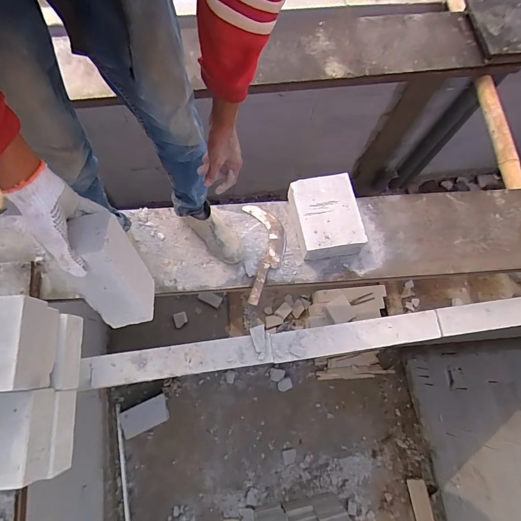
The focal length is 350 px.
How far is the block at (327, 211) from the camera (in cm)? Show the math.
Opposite edges: (314, 177), (337, 256)
Physical size ≈ 27.4 cm
Apparent size = √((337 − 314)² + (256 − 177)²) = 82 px
Depth = focal length × physical size / apparent size = 350 × 27.4 / 82 = 117.0 cm
